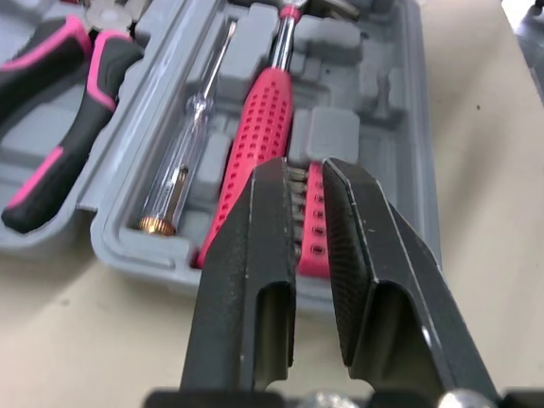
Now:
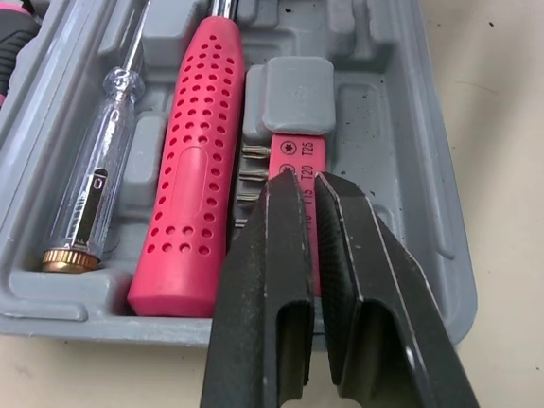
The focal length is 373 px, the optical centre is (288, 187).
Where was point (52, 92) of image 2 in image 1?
[153, 105]
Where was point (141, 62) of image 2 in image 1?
[214, 91]
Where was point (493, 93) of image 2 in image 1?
[472, 158]
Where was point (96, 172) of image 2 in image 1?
[181, 168]
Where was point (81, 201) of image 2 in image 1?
[169, 187]
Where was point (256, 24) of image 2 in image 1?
[303, 77]
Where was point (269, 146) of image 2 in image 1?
[307, 170]
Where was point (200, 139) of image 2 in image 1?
[259, 157]
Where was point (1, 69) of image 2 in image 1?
[113, 80]
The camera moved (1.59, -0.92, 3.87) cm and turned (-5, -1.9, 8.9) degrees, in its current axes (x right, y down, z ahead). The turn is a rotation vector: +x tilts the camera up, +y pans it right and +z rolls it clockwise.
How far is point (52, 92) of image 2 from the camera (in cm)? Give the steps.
In image 1: (153, 105)
Lens distortion: small
Without the rotation = (153, 105) rotated by (5, 1.9, -8.9) degrees = (151, 93)
Shift in x = 151 − 52 = 99 px
Pixels from centre = 151 − 288 = -137 px
Depth = (focal length × move right − pixels from centre × move ahead) ÷ shift = (373 × 1.59 − (-137) × 3.87) ÷ 99 = (593.07 − (-530.19)) ÷ 99 = 1123.26 ÷ 99 = 11.3 cm
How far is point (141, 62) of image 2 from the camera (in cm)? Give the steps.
In image 1: (214, 91)
Lens distortion: small
Without the rotation = (214, 91) rotated by (5, 1.9, -8.9) degrees = (208, 68)
Shift in x = 208 − 141 = 67 px
Pixels from centre = 208 − 288 = -80 px
Depth = (focal length × move right − pixels from centre × move ahead) ÷ shift = (373 × 1.59 − (-80) × 3.87) ÷ 67 = (593.07 − (-309.6)) ÷ 67 = 902.67 ÷ 67 = 13.5 cm
